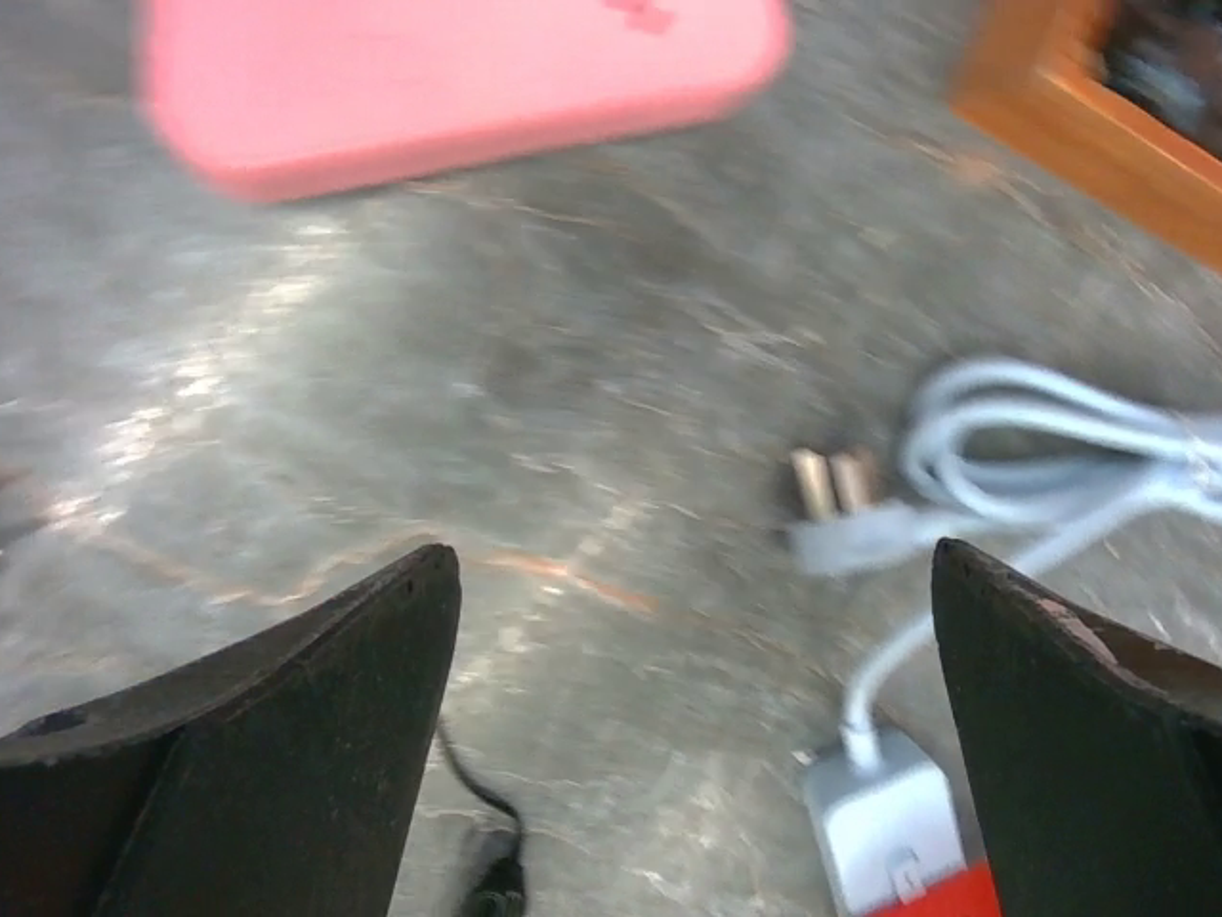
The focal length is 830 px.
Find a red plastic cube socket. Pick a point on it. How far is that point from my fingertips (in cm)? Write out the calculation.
Where the fingertips would meet: at (691, 564), depth ~ 14.9 cm
Red plastic cube socket: at (321, 96), depth ~ 16.1 cm
Ahead = object depth - fingertip depth = 16.1 - 14.9 = 1.2 cm
Right of the fingertips ~ -7.3 cm
Down from the fingertips ~ -9.0 cm
Distance = sqrt(ahead**2 + right**2 + down**2) = sqrt(1.2**2 + (-7.3)**2 + (-9.0)**2) = 11.7 cm
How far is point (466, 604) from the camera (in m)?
0.240
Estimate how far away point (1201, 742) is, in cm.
6.9
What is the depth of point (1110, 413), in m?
0.259
